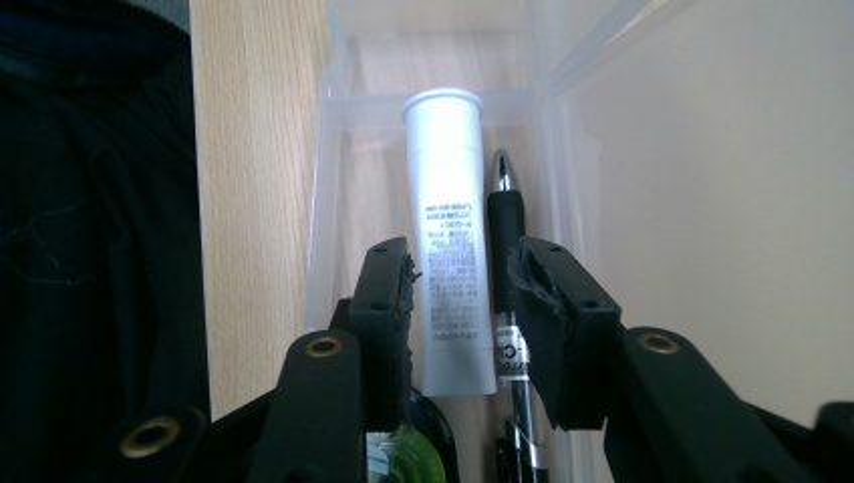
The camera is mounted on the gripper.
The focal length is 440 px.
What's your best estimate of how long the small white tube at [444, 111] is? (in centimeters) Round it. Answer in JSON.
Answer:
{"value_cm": 9}
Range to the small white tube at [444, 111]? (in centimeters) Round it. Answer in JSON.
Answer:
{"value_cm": 13}
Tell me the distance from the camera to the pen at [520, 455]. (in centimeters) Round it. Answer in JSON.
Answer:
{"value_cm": 13}
